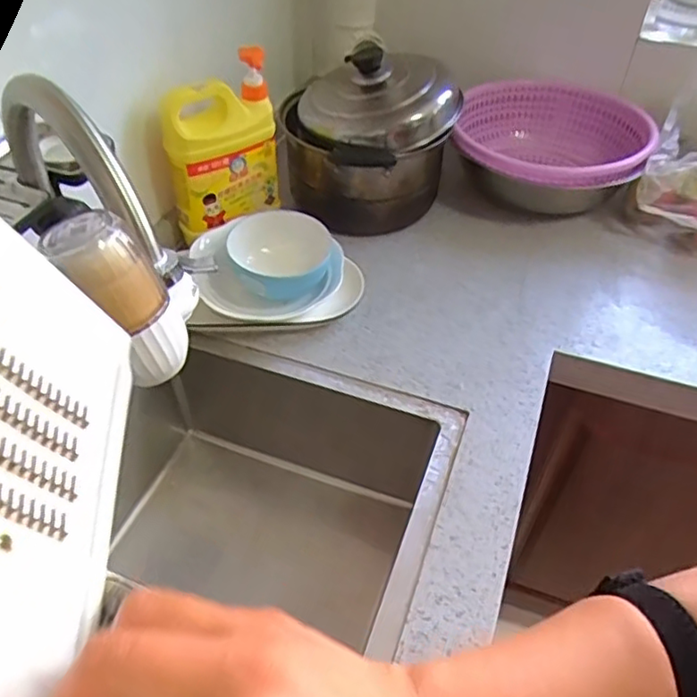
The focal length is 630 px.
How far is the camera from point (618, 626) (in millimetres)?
274

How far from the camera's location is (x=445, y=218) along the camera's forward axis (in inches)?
37.47

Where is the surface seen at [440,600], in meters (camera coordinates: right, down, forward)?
(0.081, 0.222, 0.558)

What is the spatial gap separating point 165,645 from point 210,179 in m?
0.68

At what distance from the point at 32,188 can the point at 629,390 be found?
2.252 feet

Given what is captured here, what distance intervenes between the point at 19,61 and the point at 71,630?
1.00 meters

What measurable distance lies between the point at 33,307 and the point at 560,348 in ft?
2.11

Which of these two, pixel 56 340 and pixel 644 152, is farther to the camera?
pixel 644 152

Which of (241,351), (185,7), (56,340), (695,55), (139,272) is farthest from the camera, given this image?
(695,55)

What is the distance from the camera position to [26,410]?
25.3 centimetres

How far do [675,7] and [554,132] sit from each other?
35.5 cm

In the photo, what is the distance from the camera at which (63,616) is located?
0.24 meters

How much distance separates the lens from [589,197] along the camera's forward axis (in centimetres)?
91.2

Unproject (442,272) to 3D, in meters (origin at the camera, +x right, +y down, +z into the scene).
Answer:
(0.129, -0.104, 0.866)

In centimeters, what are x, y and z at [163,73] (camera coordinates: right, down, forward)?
(-26.7, -39.8, 91.8)

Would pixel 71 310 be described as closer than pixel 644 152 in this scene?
Yes

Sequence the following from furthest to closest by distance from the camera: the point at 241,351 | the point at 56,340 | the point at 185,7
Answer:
the point at 185,7 > the point at 241,351 > the point at 56,340

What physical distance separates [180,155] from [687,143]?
822mm

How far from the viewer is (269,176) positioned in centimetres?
85.3

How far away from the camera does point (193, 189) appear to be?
80.2cm

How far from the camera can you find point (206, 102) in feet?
2.50

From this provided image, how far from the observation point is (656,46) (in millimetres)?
1112

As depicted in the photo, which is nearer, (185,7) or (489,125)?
(185,7)
